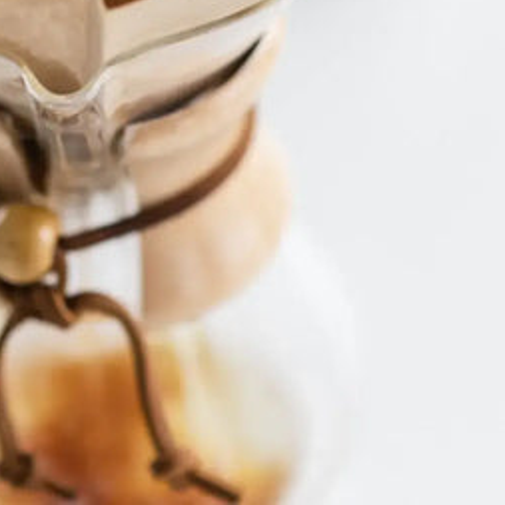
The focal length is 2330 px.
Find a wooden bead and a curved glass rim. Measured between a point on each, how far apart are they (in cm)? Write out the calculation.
Wooden bead: pixel (20, 242), depth ~ 52.0 cm
Curved glass rim: pixel (12, 60), depth ~ 47.3 cm
Offset in the image plane ~ 4.0 cm
Depth offset = 52.0 - 47.3 = 4.7 cm
Total distance = sqrt(offset in the image plane**2 + depth offset**2) = sqrt(4.0**2 + 4.7**2) = 6.2 cm
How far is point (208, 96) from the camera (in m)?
0.51
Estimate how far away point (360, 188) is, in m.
0.70
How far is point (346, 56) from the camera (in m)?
0.75
